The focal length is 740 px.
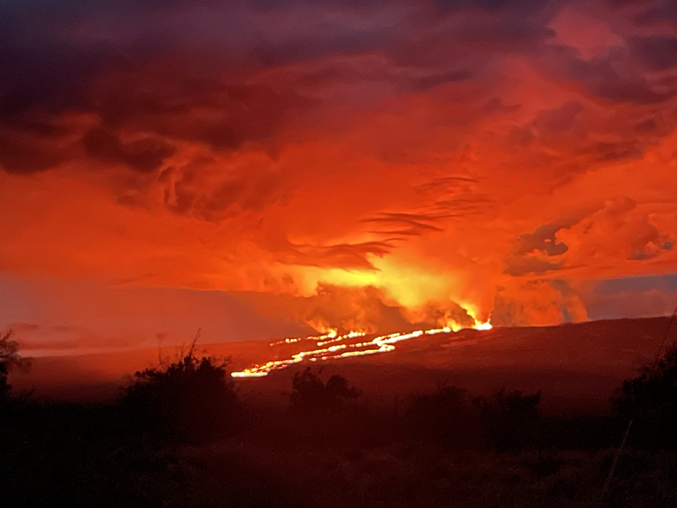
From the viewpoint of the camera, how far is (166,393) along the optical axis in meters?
39.6

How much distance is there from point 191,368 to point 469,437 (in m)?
15.7

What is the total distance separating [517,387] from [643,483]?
4651cm

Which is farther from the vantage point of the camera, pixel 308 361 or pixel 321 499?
pixel 308 361

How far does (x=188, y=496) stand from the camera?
18.9 metres

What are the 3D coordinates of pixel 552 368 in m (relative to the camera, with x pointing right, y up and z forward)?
(20.00, -10.76, 69.09)

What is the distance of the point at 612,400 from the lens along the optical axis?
36.6m

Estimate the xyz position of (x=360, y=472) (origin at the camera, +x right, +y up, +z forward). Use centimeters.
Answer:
(74, -728, 2454)

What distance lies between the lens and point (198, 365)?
41.9 metres

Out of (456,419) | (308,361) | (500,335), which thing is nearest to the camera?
(456,419)

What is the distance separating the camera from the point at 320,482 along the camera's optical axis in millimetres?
23086

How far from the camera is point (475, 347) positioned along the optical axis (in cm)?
7342

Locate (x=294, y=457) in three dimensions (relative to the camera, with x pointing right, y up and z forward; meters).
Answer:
(-1.71, -7.93, 28.58)

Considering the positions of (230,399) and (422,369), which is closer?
(230,399)

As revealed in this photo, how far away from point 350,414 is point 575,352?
36.6 meters

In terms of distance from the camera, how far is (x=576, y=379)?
65794 mm

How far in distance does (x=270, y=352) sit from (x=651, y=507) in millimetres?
54638

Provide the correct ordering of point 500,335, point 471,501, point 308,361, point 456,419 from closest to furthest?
point 471,501, point 456,419, point 308,361, point 500,335

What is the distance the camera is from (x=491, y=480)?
2216 centimetres

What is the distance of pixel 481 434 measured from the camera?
3606 centimetres

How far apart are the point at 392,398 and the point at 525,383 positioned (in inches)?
603

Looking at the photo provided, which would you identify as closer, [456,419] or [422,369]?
[456,419]

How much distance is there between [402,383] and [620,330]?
25.5m
